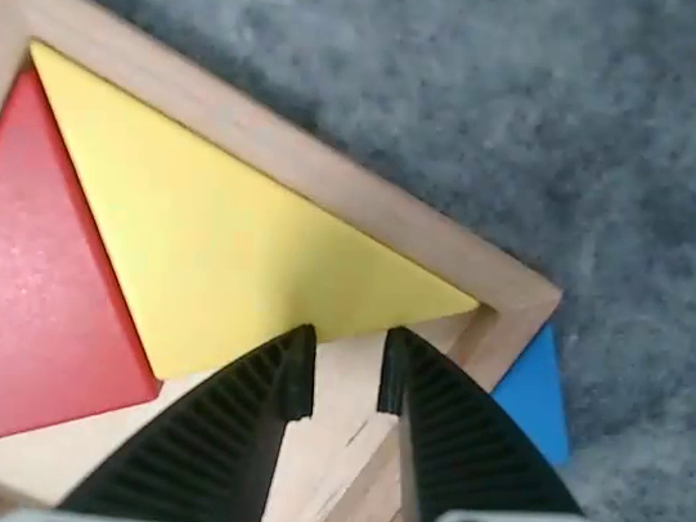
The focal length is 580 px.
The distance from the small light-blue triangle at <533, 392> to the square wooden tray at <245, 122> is 8.1 cm.
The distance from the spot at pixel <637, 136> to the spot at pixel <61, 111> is 10.7 cm.
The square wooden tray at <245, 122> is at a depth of 10.3 cm.
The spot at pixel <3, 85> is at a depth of 10.0 cm.
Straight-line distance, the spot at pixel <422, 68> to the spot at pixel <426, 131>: 1.2 cm.
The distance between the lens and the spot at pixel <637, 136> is 11.2 cm.
